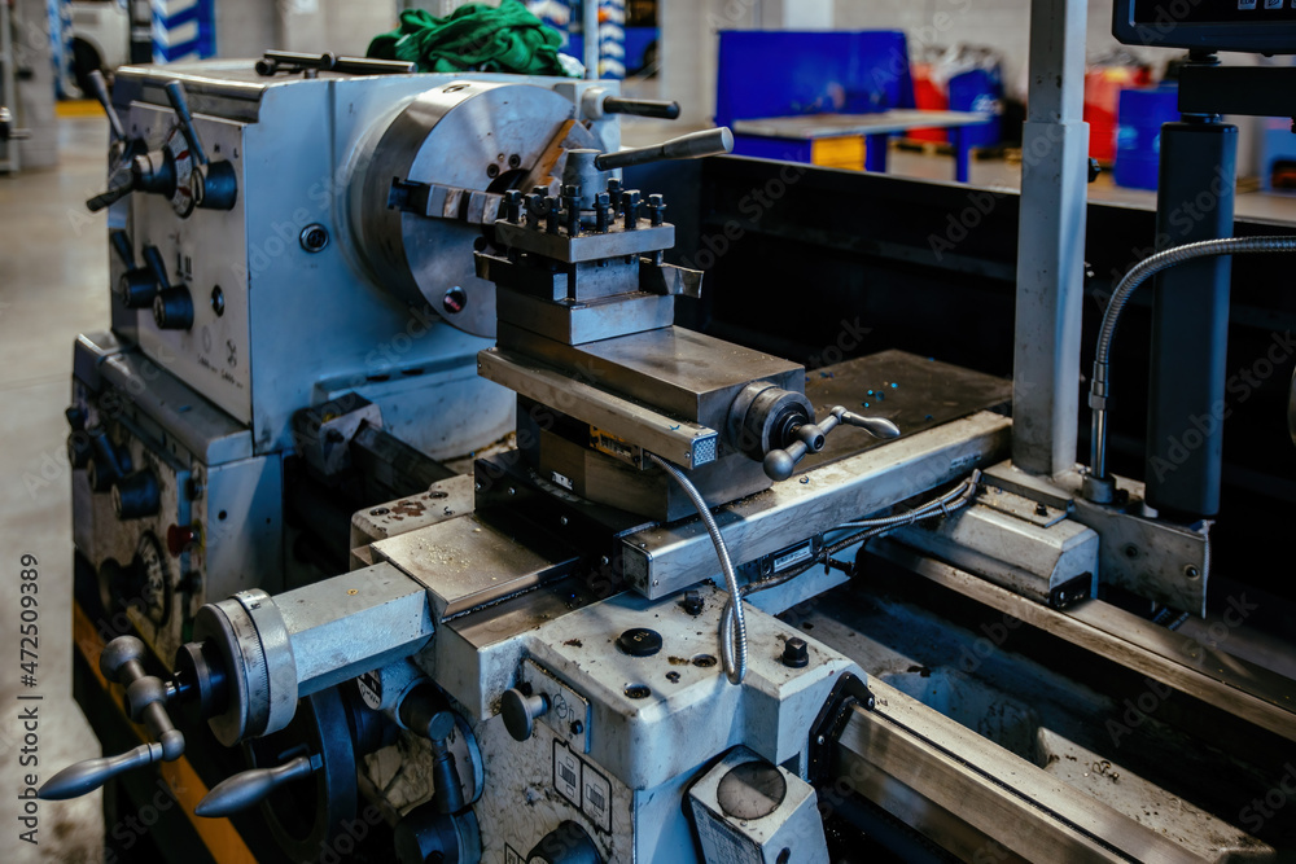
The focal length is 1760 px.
Operator: hey which is further back, the vertical steel column at (1191, 320) or the lever at (138, 709)
(A) the lever (B) the vertical steel column
Robot: (B) the vertical steel column
Operator: hey which is further back, the dial at (153, 579) or the gooseneck lamp hose at (731, 580)
(A) the dial (B) the gooseneck lamp hose
Robot: (A) the dial
Operator: Before the grasp: does the vertical steel column at (1191, 320) fit within a 0.031 m grip aperture?
(A) No (B) Yes
Robot: (A) No
Operator: Need to know how long the vertical steel column at (1191, 320) is before moving on.
(A) 0.8 m (B) 1.5 m (C) 0.4 m
Robot: (C) 0.4 m
